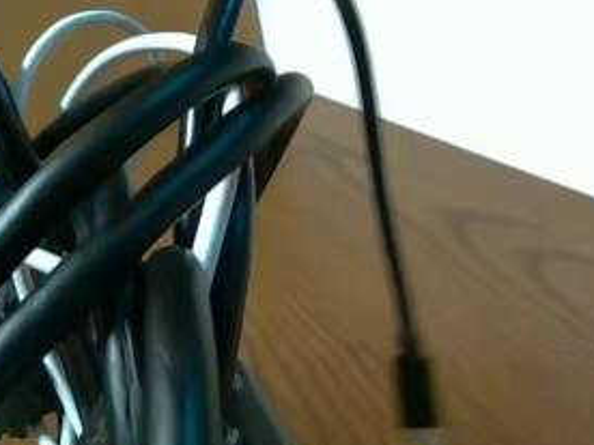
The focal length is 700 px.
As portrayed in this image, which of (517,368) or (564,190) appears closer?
(517,368)

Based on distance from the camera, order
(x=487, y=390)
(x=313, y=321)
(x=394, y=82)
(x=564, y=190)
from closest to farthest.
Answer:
1. (x=487, y=390)
2. (x=313, y=321)
3. (x=564, y=190)
4. (x=394, y=82)

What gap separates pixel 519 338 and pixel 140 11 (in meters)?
0.698

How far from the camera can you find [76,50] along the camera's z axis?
3.051 ft

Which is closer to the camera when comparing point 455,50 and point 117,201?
point 117,201

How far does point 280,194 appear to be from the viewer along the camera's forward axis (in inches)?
30.06

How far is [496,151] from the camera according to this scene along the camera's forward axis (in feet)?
2.461

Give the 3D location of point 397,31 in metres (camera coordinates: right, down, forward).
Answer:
(0.109, -0.216, 0.804)

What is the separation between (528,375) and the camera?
1.620 ft

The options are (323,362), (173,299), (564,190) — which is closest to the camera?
(173,299)

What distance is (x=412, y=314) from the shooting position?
22.01 inches

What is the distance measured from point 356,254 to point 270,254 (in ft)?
0.260

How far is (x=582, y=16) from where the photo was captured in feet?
1.963

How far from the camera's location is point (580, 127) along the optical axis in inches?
25.55

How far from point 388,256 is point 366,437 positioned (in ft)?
0.638

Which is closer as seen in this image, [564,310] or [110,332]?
[110,332]

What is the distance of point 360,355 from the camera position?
529 millimetres

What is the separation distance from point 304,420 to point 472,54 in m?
0.418

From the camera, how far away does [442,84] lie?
2.552ft

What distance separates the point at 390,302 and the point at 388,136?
31.6 centimetres

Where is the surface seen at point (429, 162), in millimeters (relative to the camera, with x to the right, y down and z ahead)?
(136, -65, 776)

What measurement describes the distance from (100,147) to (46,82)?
92.0cm

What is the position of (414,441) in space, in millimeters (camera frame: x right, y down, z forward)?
(68, 133, 456)
